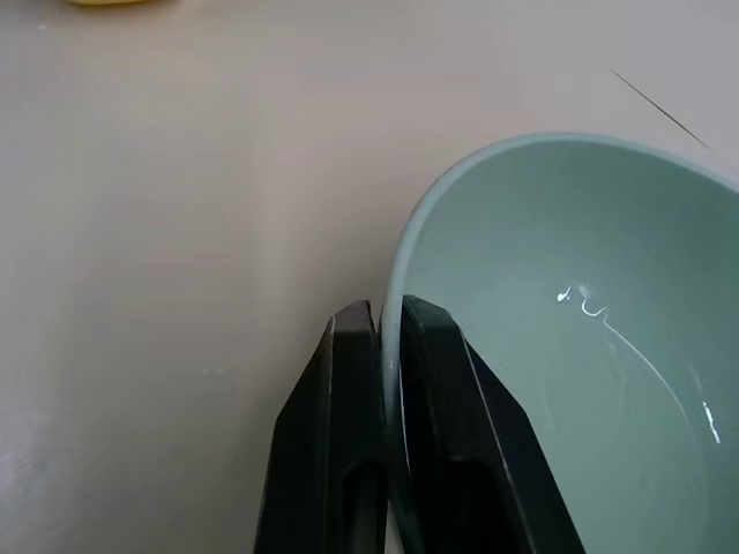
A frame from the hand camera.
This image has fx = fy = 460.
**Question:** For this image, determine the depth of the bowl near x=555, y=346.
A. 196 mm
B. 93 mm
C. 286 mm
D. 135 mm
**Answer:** D

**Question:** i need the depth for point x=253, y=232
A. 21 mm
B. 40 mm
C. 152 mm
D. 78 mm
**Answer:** C

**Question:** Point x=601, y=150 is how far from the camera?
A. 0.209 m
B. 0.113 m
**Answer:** B

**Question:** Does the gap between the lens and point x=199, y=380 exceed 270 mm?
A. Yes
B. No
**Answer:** B

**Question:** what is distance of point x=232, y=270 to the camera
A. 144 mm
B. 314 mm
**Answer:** A

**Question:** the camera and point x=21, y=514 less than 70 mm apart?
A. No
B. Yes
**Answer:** A

